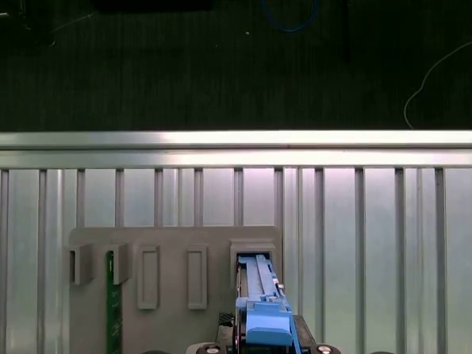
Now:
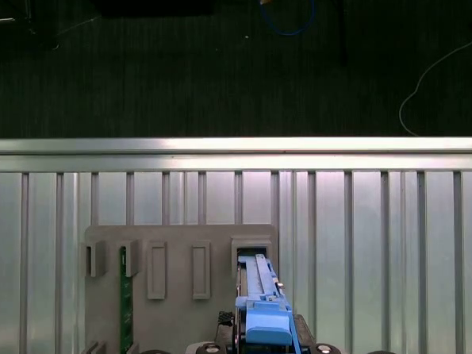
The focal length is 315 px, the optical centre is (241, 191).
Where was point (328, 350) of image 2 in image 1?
on the gripper
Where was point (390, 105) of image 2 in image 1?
[395, 103]
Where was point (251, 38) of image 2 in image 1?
[251, 34]
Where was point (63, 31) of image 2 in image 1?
[59, 27]
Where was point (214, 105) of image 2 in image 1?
[214, 102]
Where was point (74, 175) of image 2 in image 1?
[59, 172]
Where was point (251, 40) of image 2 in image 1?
[251, 36]
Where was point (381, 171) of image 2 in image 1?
[396, 167]
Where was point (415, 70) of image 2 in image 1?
[420, 66]
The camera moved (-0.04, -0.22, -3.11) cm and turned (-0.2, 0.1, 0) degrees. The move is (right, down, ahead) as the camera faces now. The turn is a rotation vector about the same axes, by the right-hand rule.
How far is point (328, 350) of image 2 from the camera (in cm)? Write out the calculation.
Same point in image 1: it moves with the camera, so can't triangulate
Depth ~ 10.7 cm
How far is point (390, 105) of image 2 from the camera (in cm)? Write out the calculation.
Same point in image 1: (395, 103)
Lens distortion: small
With the camera's turn undone = (395, 103) rotated by (0.2, -0.1, 0) degrees = (394, 102)
Shift in x = 394 - 390 = 4 px, too small to triangulate
Depth ~ 111.2 cm
